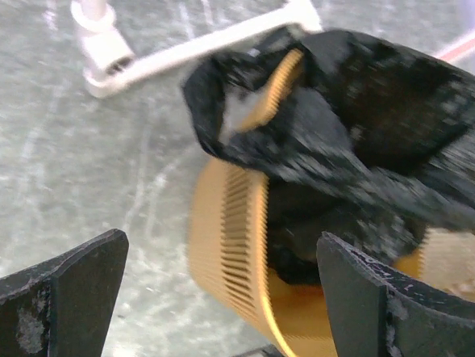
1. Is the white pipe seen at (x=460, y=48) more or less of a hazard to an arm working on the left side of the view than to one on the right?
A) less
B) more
A) less
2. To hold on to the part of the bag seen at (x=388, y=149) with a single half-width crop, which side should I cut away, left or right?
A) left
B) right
A) left
